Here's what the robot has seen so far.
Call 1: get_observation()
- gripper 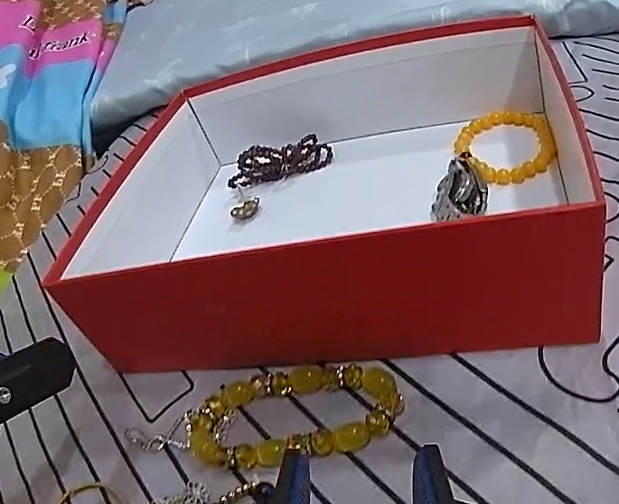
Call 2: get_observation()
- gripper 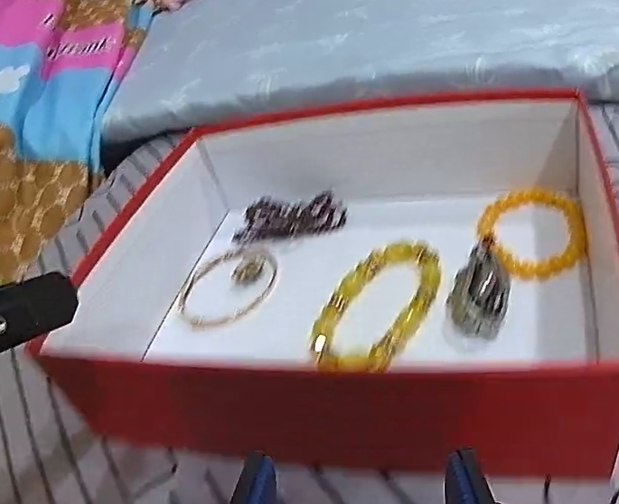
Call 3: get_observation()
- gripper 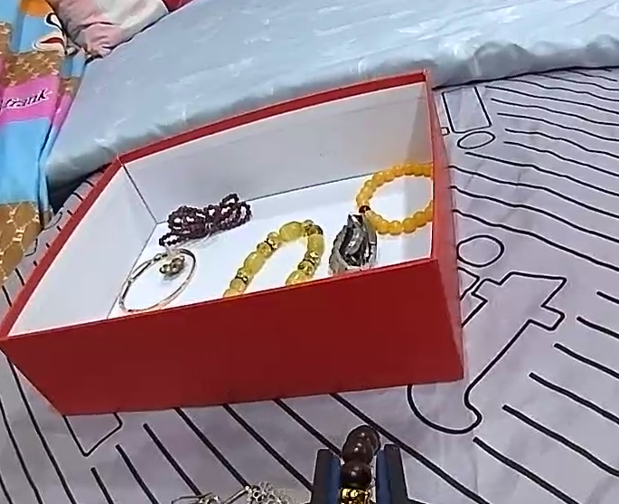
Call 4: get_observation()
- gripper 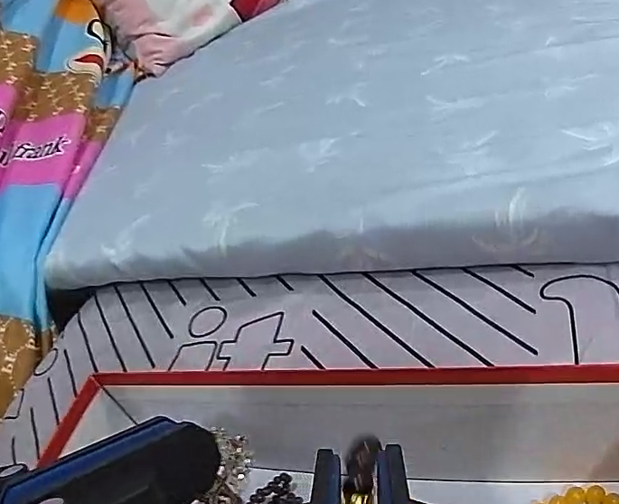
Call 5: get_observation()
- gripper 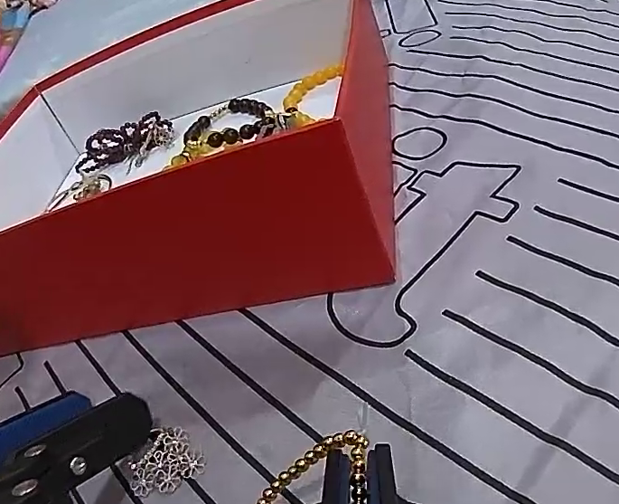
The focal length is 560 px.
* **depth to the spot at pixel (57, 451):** 14 centimetres
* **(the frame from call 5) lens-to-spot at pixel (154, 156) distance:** 33 centimetres
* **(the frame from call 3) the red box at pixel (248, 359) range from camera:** 23 centimetres
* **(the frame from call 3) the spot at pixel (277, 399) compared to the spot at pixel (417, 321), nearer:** the spot at pixel (417, 321)
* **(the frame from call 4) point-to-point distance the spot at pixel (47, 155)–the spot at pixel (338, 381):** 47 centimetres
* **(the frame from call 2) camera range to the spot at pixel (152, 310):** 30 centimetres
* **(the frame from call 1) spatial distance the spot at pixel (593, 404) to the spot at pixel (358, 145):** 23 centimetres
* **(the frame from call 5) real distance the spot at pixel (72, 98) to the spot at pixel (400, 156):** 24 centimetres
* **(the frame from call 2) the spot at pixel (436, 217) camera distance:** 31 centimetres
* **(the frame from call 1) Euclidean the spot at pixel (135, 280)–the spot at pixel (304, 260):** 7 centimetres
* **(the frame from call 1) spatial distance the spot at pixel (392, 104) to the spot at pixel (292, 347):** 18 centimetres
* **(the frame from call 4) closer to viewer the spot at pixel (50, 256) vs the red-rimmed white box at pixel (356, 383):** the red-rimmed white box at pixel (356, 383)
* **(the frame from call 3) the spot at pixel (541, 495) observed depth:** 17 centimetres
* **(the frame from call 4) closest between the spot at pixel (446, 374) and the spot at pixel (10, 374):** the spot at pixel (446, 374)
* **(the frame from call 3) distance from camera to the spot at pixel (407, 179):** 36 centimetres
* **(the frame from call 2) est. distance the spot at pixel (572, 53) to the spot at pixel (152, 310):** 34 centimetres
